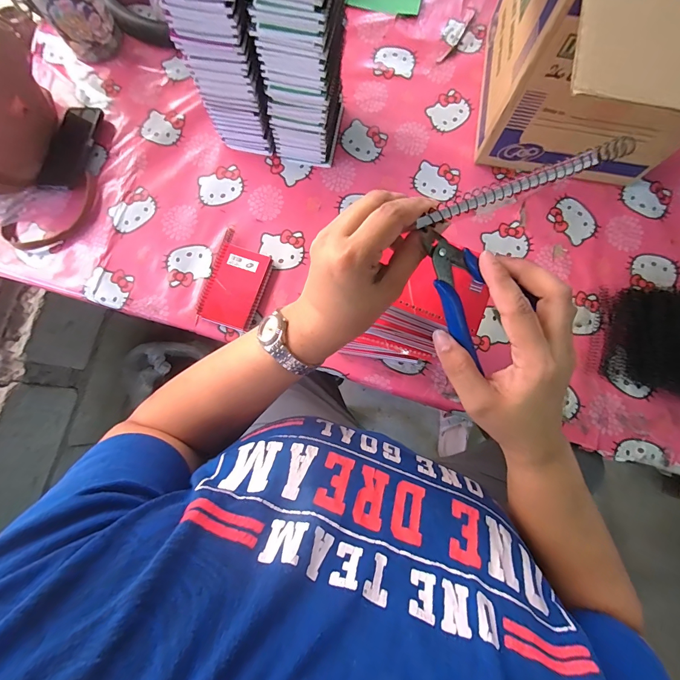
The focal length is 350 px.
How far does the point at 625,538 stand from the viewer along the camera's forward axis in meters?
1.231

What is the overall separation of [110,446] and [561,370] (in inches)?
13.19

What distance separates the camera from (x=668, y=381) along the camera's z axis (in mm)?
516

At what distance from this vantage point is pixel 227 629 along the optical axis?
0.165 m

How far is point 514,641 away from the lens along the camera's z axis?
20.1cm

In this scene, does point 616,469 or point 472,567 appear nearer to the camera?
point 472,567

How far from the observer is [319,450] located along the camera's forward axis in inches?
11.06

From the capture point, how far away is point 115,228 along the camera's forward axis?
621mm

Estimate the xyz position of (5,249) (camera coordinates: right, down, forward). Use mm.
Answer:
(-587, -157, 629)

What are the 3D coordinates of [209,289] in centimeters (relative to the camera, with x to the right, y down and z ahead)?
(-21.5, -8.2, 58.5)

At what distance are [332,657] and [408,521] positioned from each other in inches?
4.01

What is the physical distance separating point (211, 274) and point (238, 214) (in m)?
0.122

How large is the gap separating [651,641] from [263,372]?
5.932 ft

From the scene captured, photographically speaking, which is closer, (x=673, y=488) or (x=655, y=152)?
(x=655, y=152)

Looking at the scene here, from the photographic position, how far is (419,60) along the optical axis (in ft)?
2.235

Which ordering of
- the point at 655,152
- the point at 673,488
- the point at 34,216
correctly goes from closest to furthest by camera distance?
1. the point at 655,152
2. the point at 34,216
3. the point at 673,488

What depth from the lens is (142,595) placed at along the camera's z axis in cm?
16.4

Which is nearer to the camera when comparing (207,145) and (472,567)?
(472,567)

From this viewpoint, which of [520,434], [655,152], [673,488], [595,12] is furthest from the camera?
[673,488]

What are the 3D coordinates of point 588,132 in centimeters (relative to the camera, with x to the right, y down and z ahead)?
(37.7, -31.4, 53.5)

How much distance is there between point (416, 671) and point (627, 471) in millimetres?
1426

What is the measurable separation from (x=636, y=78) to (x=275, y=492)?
500mm

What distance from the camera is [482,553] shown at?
244 millimetres
